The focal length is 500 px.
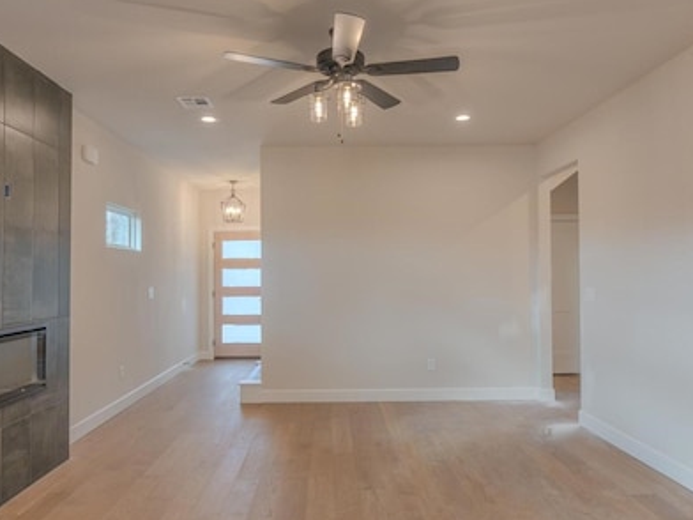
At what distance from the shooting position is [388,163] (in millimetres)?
5491

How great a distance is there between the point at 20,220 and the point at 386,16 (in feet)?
8.47

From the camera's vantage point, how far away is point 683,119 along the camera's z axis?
327cm

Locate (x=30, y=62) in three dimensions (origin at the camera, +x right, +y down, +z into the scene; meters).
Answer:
(-2.07, -1.29, 3.22)

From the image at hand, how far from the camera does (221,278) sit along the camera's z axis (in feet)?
26.7

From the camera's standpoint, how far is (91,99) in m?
3.93

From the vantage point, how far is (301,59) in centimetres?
319

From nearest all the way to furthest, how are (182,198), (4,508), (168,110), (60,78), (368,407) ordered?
1. (4,508)
2. (60,78)
3. (168,110)
4. (368,407)
5. (182,198)

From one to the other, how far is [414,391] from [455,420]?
30.1 inches

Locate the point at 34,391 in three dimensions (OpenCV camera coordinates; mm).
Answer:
(-2102, 887, 3269)

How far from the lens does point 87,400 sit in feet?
13.8

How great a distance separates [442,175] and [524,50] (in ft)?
7.87

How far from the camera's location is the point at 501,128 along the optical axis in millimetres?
4916

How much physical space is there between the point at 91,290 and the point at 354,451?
8.67 ft

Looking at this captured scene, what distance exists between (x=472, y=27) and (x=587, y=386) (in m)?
3.23

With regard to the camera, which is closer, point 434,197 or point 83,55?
point 83,55

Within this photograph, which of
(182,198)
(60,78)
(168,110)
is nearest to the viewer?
(60,78)

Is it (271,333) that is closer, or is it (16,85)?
(16,85)

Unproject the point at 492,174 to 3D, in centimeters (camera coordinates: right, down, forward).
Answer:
(158, -93, 554)

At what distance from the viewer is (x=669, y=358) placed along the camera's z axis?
11.1 feet

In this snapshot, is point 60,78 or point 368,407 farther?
point 368,407

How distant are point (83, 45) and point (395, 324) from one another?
150 inches

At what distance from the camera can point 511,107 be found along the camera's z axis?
14.0ft
